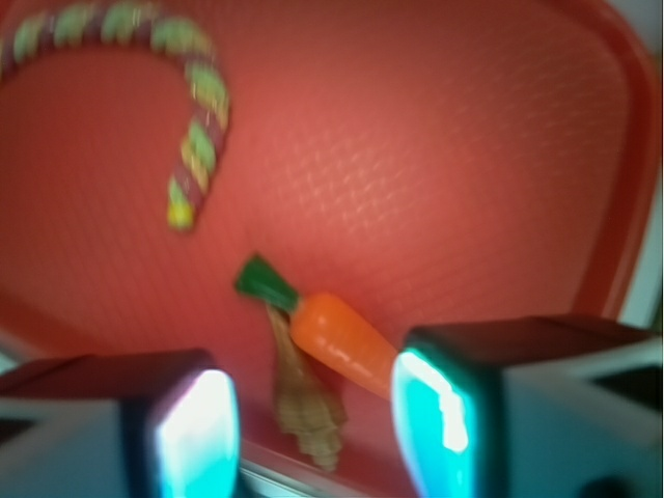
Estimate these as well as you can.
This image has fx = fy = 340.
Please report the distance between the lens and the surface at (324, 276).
17.5 cm

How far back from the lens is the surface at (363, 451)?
17.3 cm

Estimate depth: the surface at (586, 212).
17.2 cm

